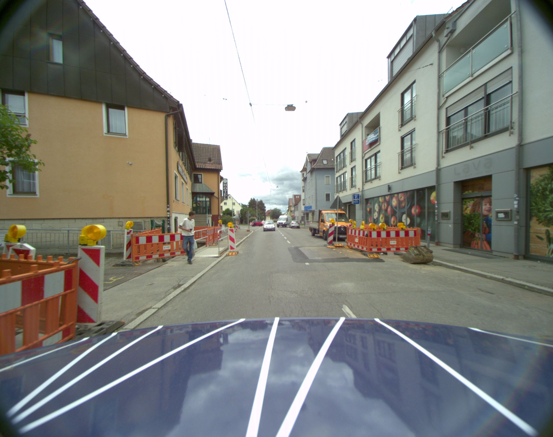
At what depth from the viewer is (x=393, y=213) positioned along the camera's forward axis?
544 inches

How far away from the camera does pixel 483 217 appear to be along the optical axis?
8.12m

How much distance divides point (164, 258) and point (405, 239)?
964 cm

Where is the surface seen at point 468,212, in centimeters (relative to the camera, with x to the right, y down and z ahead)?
(860, -38, 874)

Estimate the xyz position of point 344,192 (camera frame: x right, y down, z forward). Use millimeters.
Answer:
(8015, -3405, 23335)

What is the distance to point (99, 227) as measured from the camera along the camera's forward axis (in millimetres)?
8609

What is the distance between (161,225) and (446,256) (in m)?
12.5

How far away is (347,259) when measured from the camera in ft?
25.9

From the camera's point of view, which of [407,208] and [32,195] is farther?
[407,208]

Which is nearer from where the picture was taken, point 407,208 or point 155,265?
point 155,265

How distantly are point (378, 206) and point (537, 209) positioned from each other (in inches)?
378

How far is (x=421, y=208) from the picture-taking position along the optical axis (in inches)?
438

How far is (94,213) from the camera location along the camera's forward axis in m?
8.49

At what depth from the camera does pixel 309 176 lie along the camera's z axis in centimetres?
4043

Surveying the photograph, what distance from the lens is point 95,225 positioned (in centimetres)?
855

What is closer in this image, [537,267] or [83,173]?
[537,267]

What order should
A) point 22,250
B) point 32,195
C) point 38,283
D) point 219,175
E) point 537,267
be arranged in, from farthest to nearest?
point 219,175
point 32,195
point 22,250
point 537,267
point 38,283

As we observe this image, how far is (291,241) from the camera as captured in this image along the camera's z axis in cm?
1440

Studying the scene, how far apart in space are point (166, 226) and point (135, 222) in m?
1.32

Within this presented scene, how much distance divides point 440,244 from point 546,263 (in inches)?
148

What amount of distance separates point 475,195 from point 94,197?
647 inches

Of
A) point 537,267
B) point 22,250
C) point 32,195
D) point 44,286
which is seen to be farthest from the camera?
point 32,195

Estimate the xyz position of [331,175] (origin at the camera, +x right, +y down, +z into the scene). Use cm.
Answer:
(957, -803, 3478)
